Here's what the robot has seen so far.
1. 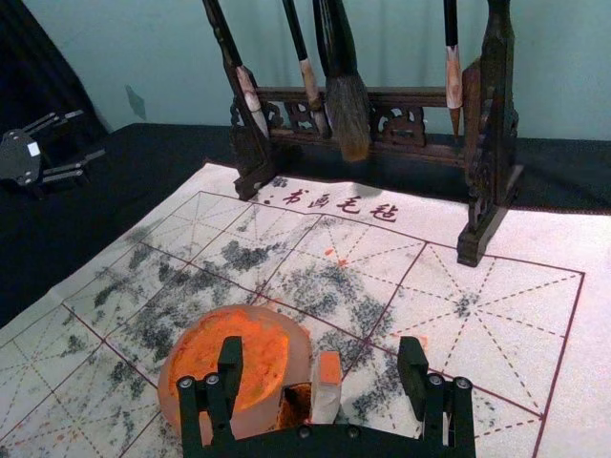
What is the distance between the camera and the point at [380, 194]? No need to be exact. roughly 14 inches
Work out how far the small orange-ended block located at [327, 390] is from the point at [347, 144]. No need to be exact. roughly 8 inches
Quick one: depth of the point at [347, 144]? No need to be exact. roughly 12 inches
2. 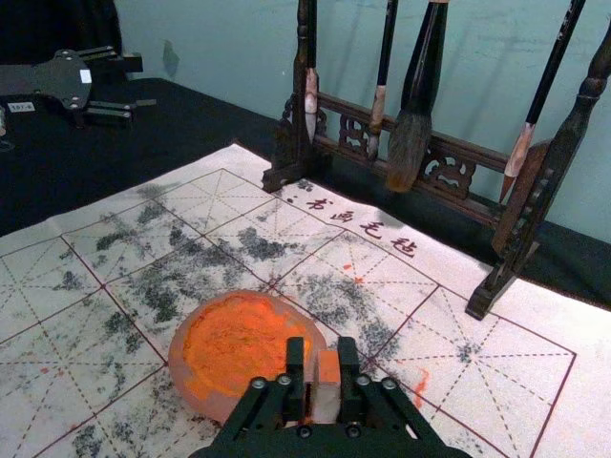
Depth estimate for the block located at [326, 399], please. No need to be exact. roughly 6 inches
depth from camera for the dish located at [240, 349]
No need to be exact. roughly 9 inches
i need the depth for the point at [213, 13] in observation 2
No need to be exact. roughly 24 inches
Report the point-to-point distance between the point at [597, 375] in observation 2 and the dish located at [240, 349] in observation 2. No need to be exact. roughly 9 inches
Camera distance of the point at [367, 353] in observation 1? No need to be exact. roughly 9 inches
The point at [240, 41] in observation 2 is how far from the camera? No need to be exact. roughly 23 inches
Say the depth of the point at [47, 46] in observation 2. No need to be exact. roughly 31 inches
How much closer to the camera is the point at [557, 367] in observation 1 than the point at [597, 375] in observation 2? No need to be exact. 2 inches
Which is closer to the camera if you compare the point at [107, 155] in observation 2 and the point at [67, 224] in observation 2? the point at [67, 224] in observation 2
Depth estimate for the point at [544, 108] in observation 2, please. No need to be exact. roughly 14 inches
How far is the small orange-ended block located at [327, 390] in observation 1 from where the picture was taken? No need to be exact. roughly 6 inches
